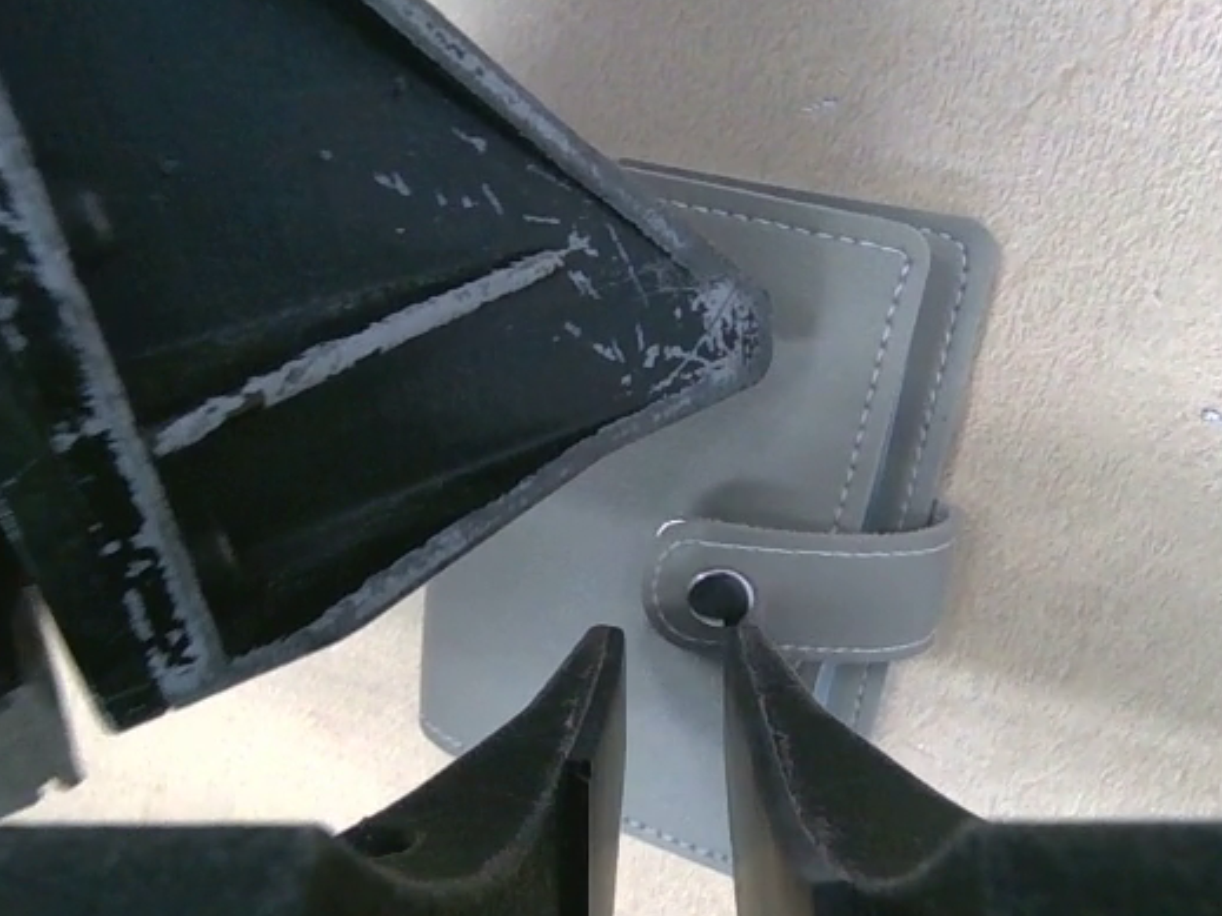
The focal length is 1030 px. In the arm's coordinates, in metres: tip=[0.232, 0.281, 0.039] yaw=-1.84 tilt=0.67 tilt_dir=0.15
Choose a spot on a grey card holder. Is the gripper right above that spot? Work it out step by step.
Grey card holder: pixel (771, 502)
Going straight down, the gripper lands at: (690, 626)
Error right in the picture ≈ 0.010 m
Error up in the picture ≈ 0.017 m
Picture right, in the arm's axes = (cos(yaw), sin(yaw)) = (cos(-1.84), sin(-1.84)) = (-0.266, -0.964)
Picture up, in the arm's axes = (-sin(yaw), cos(yaw)) = (0.964, -0.266)
Move = error right · picture right + error up · picture up = 0.010 · (-0.266, -0.964) + 0.017 · (0.964, -0.266) = (0.014, -0.014) m
Goal = tip + move = (0.232, 0.281) + (0.014, -0.014) = (0.246, 0.267) m
Length of the move = √(0.014² + (-0.014)²) = 0.01980 m
Lined up (within 0.02 m)? 0.01980 < 0.02, so yes
